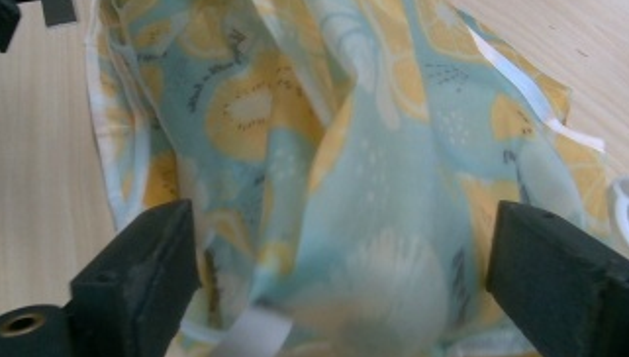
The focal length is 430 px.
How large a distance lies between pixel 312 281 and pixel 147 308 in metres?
0.04

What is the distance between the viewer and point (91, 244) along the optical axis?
0.632ft

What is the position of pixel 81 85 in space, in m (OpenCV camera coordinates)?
(-0.141, -0.056, 0.255)

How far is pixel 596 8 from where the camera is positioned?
0.34 meters

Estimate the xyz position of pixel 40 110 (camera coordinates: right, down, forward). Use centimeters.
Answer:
(-15.7, -3.9, 24.1)

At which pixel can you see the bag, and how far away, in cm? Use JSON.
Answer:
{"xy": [369, 204], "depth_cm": 10.1}

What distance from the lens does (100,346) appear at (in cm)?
6.5

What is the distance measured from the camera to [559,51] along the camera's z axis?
30.4 cm

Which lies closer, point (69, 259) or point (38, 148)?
point (69, 259)

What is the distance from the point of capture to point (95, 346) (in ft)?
0.21

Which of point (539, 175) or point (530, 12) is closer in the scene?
point (539, 175)

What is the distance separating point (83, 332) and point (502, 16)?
345 millimetres

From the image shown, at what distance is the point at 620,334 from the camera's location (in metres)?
0.07

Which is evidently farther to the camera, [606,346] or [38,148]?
[38,148]

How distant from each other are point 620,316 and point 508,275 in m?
0.03

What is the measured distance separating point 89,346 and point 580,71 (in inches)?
12.85

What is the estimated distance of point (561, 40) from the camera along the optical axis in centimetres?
31.3

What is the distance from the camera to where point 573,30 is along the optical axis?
32.1 cm
